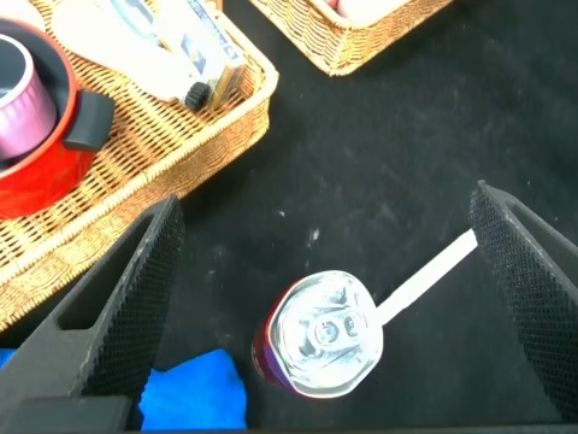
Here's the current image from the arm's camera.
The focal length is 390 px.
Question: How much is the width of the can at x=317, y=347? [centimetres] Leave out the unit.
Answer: 5.0

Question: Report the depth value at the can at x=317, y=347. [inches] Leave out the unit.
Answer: 6.7

